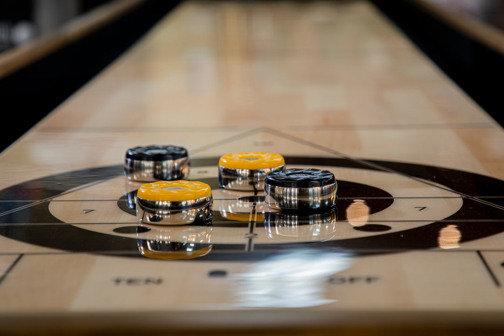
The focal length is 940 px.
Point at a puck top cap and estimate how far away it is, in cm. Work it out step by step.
Location: (174, 191)
Endpoints: (137, 192), (211, 190)
Apparent span = sqrt((211 - 137)^2 + (192 - 190)^2) = 74 px
True span: about 5.8 cm
Distance = focal length * true span / apparent span = 940 * 5.8 / 74 = 73.7 cm
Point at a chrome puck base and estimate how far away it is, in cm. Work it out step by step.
Location: (174, 211)
Endpoints: (136, 212), (211, 210)
Apparent span = sqrt((211 - 136)^2 + (212 - 210)^2) = 75 px
True span: about 5.8 cm
Distance = focal length * true span / apparent span = 940 * 5.8 / 75 = 72.7 cm
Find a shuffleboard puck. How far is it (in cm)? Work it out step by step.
Location: (174, 202)
Endpoints: (136, 204), (212, 201)
Apparent span = sqrt((212 - 136)^2 + (204 - 201)^2) = 76 px
True span: about 5.9 cm
Distance = focal length * true span / apparent span = 940 * 5.9 / 76 = 73.0 cm
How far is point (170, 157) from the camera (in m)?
0.87
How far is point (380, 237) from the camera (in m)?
0.69
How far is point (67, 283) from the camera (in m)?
0.62
